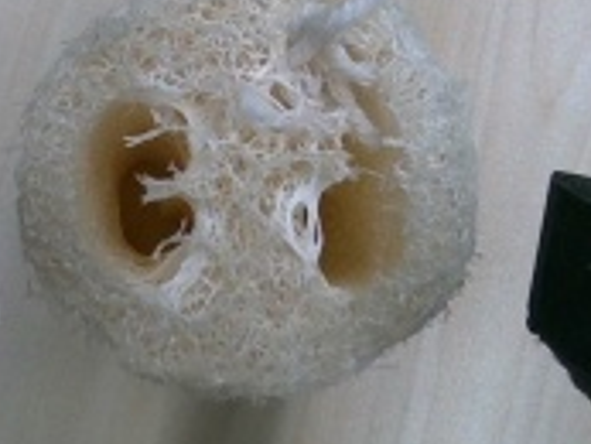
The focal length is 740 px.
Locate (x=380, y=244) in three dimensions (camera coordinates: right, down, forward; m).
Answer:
(0.011, 0.003, 0.098)

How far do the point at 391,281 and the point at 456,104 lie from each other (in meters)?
0.024

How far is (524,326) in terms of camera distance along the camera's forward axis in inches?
7.03

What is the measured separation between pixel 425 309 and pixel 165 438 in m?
0.092

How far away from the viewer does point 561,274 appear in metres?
0.098

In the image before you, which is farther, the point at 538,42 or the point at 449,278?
the point at 538,42

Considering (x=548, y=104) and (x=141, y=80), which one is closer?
(x=141, y=80)

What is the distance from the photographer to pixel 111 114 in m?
0.093

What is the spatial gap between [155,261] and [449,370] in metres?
0.098

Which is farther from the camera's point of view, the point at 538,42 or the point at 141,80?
the point at 538,42

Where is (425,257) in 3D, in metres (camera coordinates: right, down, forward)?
(0.016, 0.004, 0.097)

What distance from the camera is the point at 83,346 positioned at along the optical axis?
16.8 cm

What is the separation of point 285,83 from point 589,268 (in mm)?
42

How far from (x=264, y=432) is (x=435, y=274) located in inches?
3.46

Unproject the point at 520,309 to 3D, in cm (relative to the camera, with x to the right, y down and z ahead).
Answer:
(5.0, 1.9, 17.9)

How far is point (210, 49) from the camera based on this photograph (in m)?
0.092

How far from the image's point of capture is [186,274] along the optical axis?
9.6 centimetres

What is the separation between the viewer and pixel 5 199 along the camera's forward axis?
0.168 meters

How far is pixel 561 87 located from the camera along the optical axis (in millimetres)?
182

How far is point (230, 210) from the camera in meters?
0.095

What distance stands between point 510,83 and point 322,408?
3.45 inches
